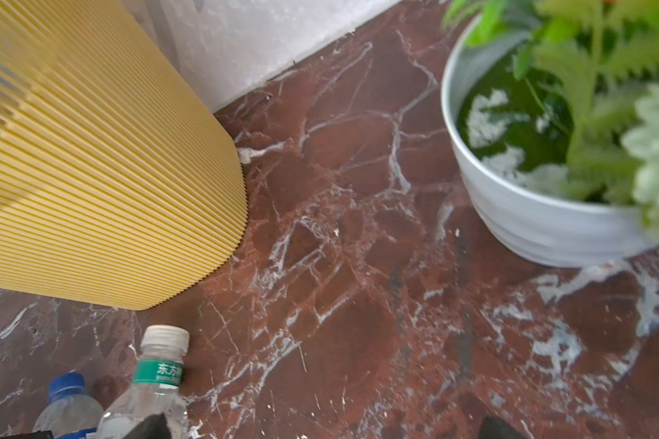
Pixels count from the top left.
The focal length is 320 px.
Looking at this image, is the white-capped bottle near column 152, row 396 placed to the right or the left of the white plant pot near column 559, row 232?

left

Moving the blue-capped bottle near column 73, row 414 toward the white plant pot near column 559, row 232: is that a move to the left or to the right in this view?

right

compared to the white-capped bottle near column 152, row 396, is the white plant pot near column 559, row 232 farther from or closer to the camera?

closer

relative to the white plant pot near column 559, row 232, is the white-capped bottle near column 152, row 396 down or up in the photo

down

